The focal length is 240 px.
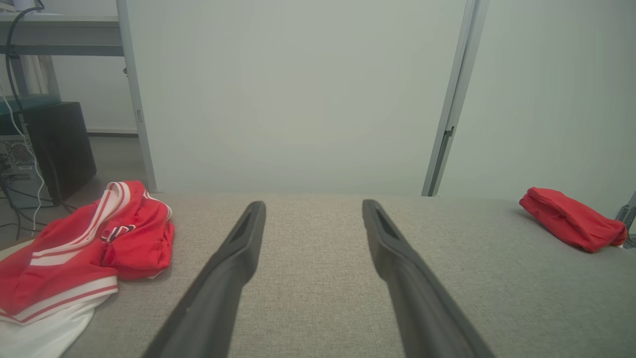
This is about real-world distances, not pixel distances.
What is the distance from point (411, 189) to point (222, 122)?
68.1 cm

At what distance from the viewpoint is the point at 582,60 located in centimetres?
73.8

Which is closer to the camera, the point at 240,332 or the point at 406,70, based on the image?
the point at 240,332

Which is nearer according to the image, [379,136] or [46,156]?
[379,136]

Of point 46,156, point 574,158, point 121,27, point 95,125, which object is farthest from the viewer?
point 95,125

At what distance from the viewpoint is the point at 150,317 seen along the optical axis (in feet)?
0.788

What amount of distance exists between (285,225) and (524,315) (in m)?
0.331

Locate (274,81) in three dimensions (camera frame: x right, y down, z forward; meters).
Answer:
(-0.121, -0.317, 0.717)

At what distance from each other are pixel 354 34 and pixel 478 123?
509 mm

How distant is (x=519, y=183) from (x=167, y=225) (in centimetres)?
115.7

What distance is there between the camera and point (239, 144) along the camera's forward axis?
0.782 m

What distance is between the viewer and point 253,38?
0.668 m

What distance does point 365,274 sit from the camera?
308 mm

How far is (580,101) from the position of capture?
0.793 meters

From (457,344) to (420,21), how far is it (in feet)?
2.814

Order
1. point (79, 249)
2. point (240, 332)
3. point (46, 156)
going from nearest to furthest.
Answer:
point (240, 332) < point (79, 249) < point (46, 156)

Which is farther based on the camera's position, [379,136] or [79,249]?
[379,136]

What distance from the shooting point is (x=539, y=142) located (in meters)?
0.854

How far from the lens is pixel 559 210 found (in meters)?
0.432

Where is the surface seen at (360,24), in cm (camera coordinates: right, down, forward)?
(12.6, -46.4, 67.5)

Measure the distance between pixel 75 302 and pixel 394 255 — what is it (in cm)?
31.6

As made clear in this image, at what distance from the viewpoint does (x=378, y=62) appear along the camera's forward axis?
71.9 cm

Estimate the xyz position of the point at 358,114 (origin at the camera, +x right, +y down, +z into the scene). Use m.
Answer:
(0.135, -0.239, 0.774)
